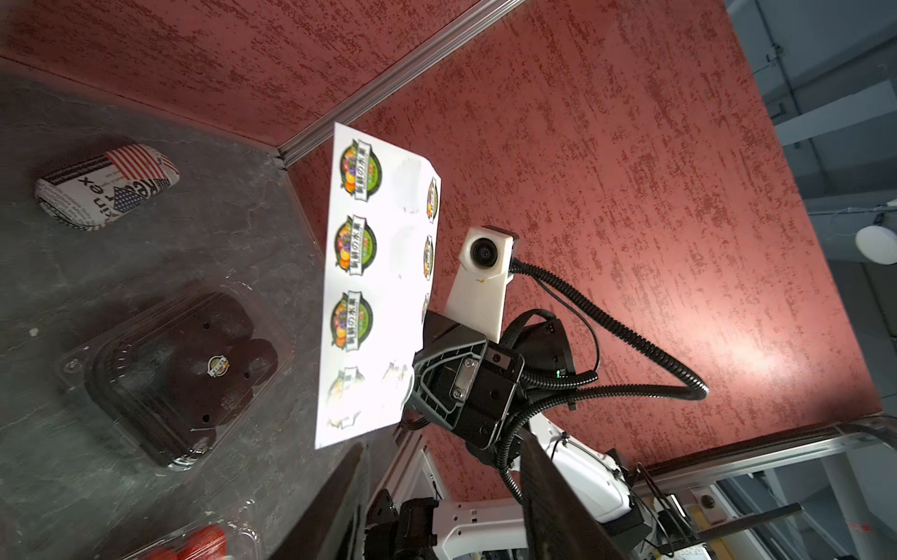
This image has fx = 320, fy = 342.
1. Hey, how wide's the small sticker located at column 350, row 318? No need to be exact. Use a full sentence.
The true width of the small sticker located at column 350, row 318 is 2 cm.
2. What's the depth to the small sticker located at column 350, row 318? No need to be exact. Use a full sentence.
The range from the camera to the small sticker located at column 350, row 318 is 13 cm.
